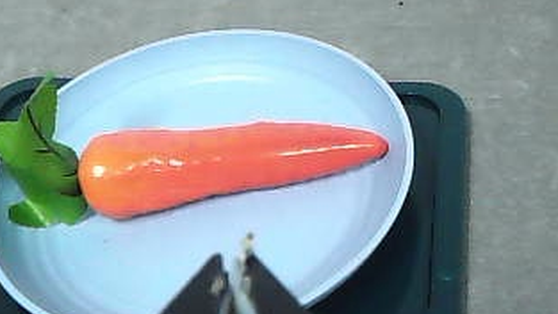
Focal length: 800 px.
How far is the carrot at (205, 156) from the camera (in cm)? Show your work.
Real size ≈ 12.3 cm
Edge pixels: (79, 183), (350, 127)
Apparent size = √((350 - 79)² + (183 - 127)²) = 277 px
Distance from the camera = focal length · real size / apparent size = 800 · 12.3 / 277 = 35.5 cm
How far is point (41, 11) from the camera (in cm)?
54.3
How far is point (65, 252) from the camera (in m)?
0.36
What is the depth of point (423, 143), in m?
0.38
